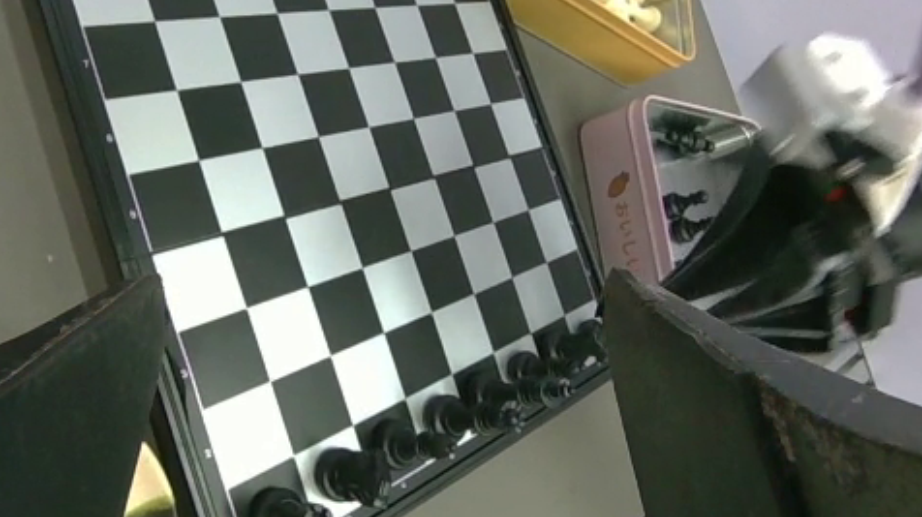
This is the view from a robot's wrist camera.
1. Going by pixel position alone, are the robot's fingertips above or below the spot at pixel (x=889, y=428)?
above
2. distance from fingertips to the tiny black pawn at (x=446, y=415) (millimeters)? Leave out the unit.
261
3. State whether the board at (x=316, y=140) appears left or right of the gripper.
left
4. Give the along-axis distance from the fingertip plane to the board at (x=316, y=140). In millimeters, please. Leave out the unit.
196
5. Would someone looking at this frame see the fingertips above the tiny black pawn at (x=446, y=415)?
yes
